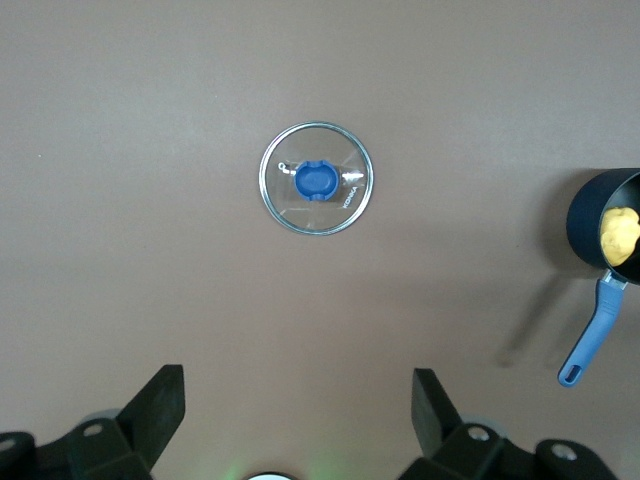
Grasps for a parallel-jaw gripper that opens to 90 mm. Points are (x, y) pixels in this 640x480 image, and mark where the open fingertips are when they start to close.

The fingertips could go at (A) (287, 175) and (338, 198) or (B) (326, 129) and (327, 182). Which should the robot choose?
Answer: A

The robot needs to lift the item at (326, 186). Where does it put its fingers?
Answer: [[293, 163], [338, 196]]

